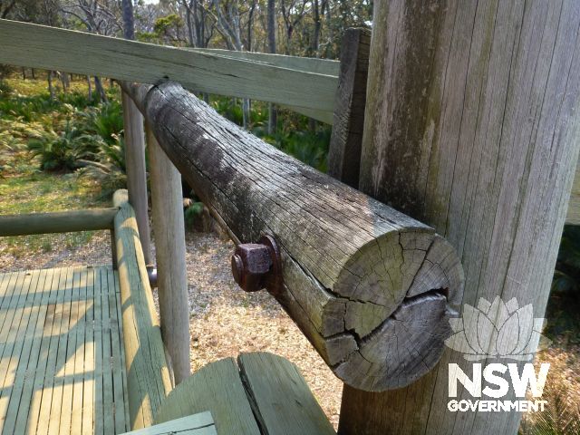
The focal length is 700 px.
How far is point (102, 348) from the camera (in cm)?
268.9
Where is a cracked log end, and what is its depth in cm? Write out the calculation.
Pixel: (320, 242)
Edges: (121, 84), (439, 353)
Span in the image = √((439 - 121)² + (353 - 84)²) = 417 px
Physical span ≈ 48.0 cm
Distance from the camera = focal length × physical span / span in the image = 700 × 48.0 / 417 = 80.6 cm
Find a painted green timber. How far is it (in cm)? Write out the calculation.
Pixel: (139, 322)
Edges: (122, 189), (149, 425)
Span in the image = √((149 - 122)² + (425 - 189)²) = 238 px
Physical span ≈ 84.7 cm
Distance from the camera = focal length × physical span / span in the image = 700 × 84.7 / 238 = 249.1 cm
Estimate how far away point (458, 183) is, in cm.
84.2
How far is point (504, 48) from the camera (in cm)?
79.8
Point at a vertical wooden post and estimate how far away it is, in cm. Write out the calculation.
Pixel: (170, 258)
Edges: (149, 130), (179, 381)
Span in the image = √((179 - 149)² + (381 - 130)²) = 253 px
Physical span ≈ 93.4 cm
Distance from the camera = focal length × physical span / span in the image = 700 × 93.4 / 253 = 258.4 cm
